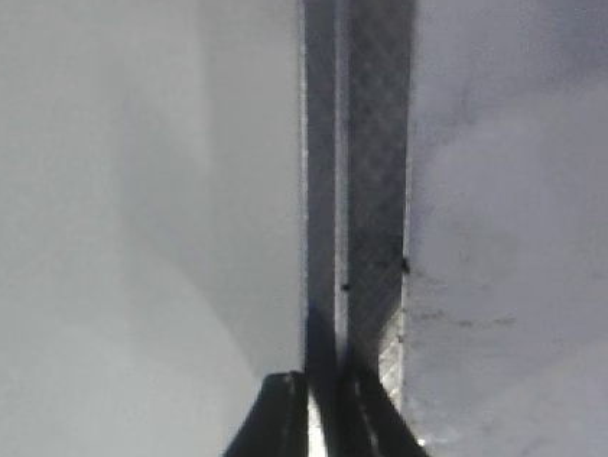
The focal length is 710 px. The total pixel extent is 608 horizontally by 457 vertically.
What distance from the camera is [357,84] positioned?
0.342ft

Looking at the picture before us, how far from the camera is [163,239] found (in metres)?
0.123

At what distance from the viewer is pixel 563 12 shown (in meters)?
0.105

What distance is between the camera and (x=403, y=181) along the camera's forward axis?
0.360 ft

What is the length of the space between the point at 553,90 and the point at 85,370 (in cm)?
9.4

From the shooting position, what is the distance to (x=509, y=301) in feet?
0.402

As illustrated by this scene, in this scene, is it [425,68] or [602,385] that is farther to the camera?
[602,385]

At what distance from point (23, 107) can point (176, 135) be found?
24mm

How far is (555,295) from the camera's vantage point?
0.122 metres

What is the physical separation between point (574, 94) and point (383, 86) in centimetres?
3.0

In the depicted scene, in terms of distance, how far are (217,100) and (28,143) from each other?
0.032 meters

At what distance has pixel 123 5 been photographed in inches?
4.31

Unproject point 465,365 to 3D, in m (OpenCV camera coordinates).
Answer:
(0.029, 0.024, 0.125)

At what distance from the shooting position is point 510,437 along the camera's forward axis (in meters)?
0.132

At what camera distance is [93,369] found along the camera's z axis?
0.432 feet

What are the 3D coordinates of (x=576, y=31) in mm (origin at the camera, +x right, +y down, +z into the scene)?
(41, -29, 107)

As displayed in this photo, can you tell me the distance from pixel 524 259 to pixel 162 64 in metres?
0.068

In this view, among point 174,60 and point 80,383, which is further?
point 80,383

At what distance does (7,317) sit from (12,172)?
27 mm

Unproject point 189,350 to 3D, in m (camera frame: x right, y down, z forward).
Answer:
(-0.021, 0.022, 0.130)
